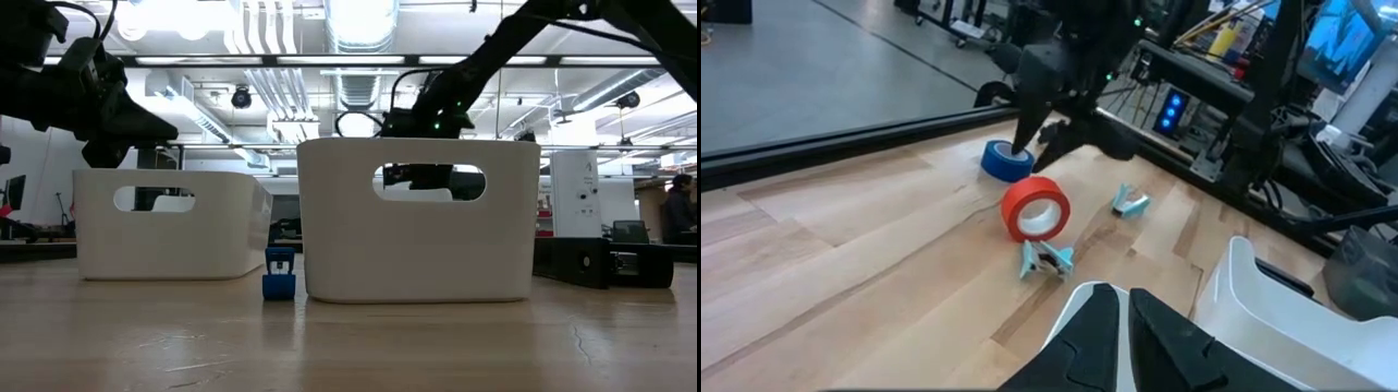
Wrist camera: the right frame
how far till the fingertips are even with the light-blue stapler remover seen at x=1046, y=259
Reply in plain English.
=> Ignoring sideways offset, the light-blue stapler remover seen at x=1046, y=259 is ahead of the fingertips along the approach axis by 24.5 centimetres.
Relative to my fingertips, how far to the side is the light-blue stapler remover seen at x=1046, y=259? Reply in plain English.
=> To be in line with the light-blue stapler remover seen at x=1046, y=259, the fingertips should slide 4.7 centimetres left.
